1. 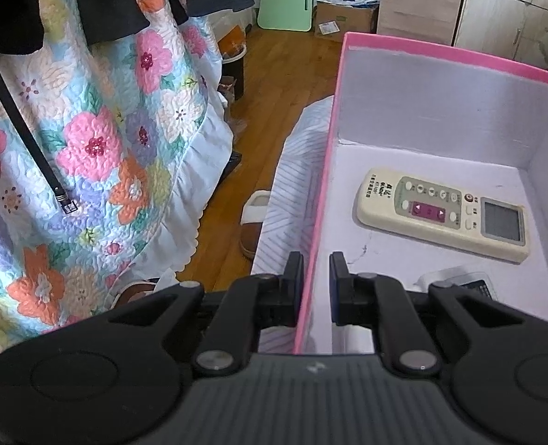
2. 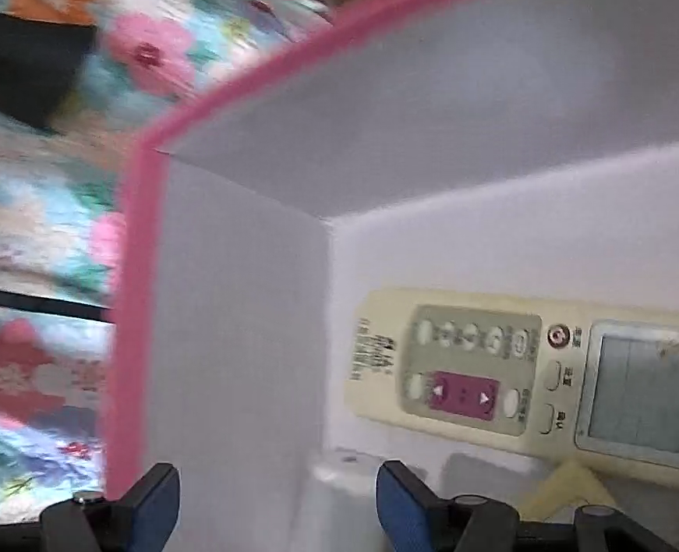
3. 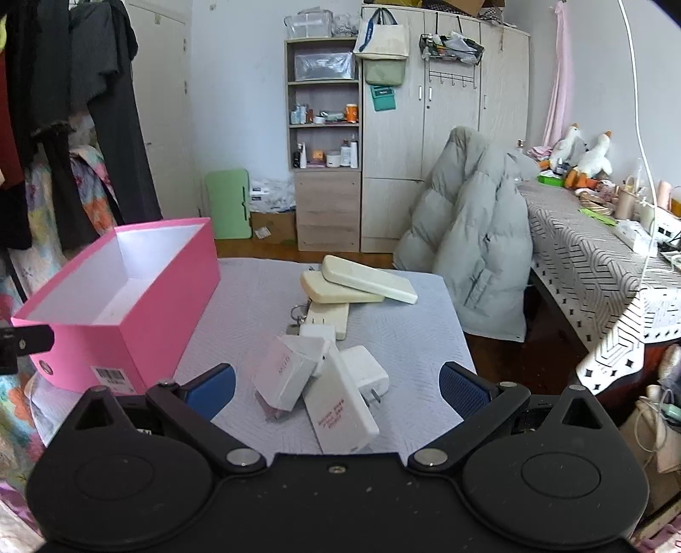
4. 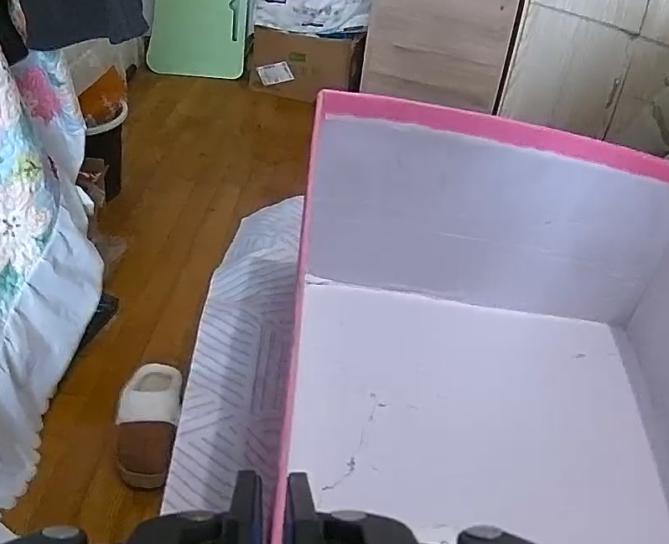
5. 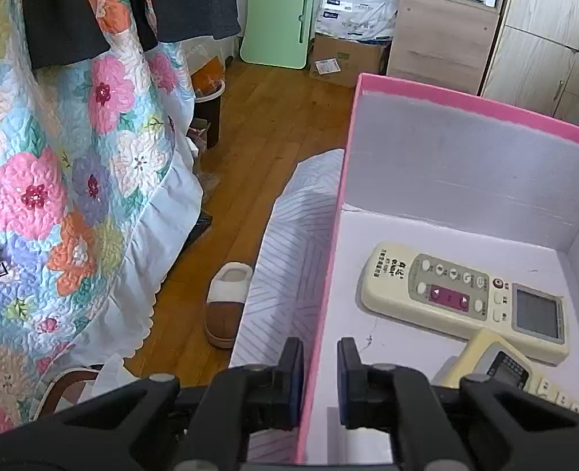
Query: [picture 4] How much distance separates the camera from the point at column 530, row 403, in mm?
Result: 292 mm.
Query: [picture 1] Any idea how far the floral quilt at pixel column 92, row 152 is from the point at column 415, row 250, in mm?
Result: 624 mm.
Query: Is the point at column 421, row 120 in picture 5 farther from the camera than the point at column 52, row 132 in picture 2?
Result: No.
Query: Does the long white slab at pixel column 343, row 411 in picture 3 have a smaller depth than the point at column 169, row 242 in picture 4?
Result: Yes.
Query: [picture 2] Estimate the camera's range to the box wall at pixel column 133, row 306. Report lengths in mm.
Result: 184 mm.
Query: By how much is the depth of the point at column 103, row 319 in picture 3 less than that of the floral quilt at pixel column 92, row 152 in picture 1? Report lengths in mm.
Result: 210 mm.
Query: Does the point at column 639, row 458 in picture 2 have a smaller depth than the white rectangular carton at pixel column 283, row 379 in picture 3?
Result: Yes.
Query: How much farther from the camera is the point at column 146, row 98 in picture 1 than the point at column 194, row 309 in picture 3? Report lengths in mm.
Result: 447 mm.
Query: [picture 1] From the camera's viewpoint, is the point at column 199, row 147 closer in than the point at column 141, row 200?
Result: No.
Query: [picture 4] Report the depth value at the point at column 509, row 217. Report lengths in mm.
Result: 303 mm.
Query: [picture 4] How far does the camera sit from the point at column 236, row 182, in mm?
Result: 1743 mm.
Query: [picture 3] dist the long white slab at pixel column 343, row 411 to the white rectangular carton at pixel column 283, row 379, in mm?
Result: 61 mm.
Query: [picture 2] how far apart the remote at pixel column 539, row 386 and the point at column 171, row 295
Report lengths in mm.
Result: 127 mm.
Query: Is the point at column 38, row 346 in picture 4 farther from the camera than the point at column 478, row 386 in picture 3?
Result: Yes.
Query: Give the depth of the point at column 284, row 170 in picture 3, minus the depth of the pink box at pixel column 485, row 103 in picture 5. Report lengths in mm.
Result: 2007 mm.
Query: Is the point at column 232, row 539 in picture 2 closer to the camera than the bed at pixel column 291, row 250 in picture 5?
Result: Yes.
